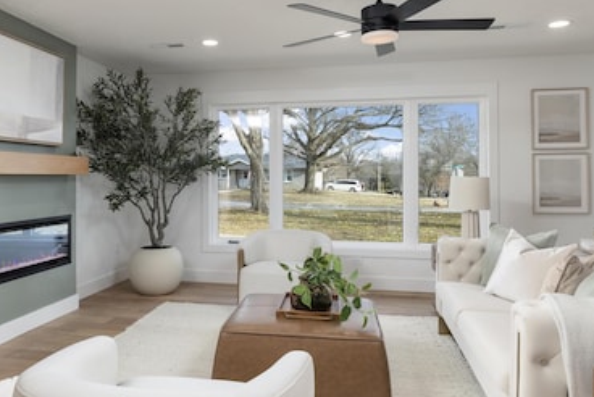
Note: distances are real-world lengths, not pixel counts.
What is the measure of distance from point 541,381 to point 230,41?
137 inches

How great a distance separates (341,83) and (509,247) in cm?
274

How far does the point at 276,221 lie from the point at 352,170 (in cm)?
107

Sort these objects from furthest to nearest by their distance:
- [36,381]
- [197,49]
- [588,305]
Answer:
[197,49]
[588,305]
[36,381]

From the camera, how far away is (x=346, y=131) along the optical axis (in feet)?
18.0

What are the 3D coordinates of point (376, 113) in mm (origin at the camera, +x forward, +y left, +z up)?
(5414, -883, 971)

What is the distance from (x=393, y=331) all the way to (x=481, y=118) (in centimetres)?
261

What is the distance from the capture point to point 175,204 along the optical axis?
219 inches

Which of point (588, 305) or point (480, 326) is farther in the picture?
point (480, 326)

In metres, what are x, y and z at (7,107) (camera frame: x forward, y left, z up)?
(3.31, 2.16, 0.68)

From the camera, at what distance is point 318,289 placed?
2.83m

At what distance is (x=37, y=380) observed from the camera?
104cm

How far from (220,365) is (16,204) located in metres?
2.23

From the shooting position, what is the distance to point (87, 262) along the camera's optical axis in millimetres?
4802

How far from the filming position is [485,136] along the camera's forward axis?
5165 mm

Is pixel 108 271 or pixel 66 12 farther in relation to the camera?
pixel 108 271

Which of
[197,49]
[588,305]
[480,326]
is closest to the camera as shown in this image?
[588,305]

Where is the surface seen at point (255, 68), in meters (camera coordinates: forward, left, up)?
(5.34, 0.49, 1.50)

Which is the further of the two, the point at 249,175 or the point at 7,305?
the point at 249,175

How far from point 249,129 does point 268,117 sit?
0.28 metres

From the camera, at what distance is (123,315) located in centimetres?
413

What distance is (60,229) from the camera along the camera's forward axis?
13.5 feet

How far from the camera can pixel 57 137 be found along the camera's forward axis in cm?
391
